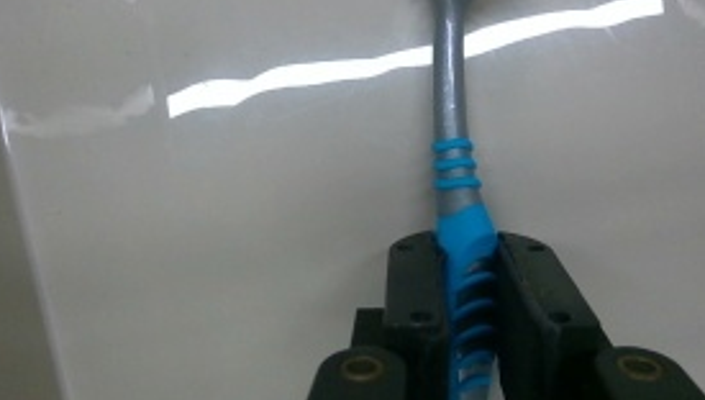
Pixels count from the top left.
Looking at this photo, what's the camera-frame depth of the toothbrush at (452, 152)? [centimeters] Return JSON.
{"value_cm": 10.6}
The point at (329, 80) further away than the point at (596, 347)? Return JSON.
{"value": true}
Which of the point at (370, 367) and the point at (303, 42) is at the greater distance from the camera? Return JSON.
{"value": "point at (303, 42)"}
